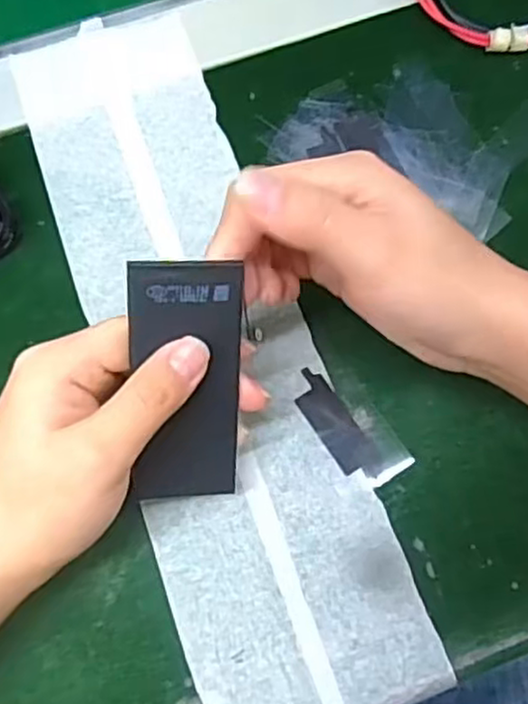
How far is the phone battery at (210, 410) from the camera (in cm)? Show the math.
Edge pixels: (184, 261), (189, 498)
True size: about 8.6 cm
Size in pixels = sqrt((189 - 184)^2 + (498 - 261)^2) = 237 px
Focal length: about 710 px
Depth = focal length * true size / size in pixels = 710 * 8.6 / 237 = 25.8 cm
